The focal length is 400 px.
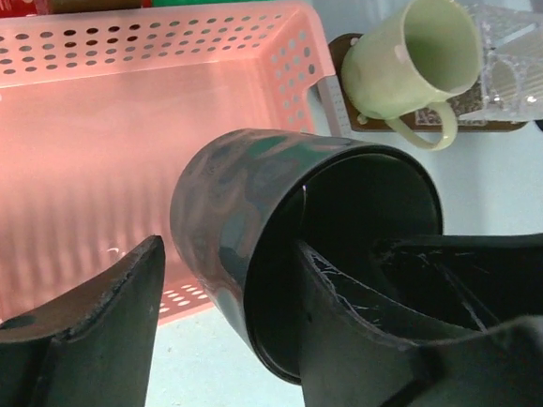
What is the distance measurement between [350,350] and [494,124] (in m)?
0.498

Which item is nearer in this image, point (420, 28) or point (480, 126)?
point (420, 28)

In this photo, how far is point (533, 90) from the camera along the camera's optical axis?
0.404 m

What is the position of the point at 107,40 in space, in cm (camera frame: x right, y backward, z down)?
(-12.0, -28.1, -11.9)

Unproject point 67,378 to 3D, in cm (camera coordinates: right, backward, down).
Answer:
(-3.1, -5.9, 2.7)

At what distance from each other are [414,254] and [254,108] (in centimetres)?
26.1

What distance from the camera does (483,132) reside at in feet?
1.725

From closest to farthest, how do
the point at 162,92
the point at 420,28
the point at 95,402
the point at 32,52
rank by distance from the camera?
the point at 95,402
the point at 32,52
the point at 162,92
the point at 420,28

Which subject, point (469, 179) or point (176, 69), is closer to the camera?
point (176, 69)

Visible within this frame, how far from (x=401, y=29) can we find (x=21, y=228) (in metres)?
0.334

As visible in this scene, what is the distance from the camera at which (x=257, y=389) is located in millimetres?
364

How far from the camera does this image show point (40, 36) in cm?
25.1

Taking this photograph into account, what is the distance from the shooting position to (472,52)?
364 mm

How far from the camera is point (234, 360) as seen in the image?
358mm

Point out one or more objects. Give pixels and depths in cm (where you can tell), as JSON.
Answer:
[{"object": "brown tray", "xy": [390, 125], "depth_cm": 40.3}, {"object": "dark mug", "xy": [249, 200], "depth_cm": 13.3}, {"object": "cream mug", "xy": [408, 54]}, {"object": "pink basket", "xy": [62, 144], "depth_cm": 30.8}]

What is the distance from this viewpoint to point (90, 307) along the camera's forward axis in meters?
0.081

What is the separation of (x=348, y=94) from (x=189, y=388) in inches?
12.03

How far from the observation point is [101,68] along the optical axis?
1.046 feet
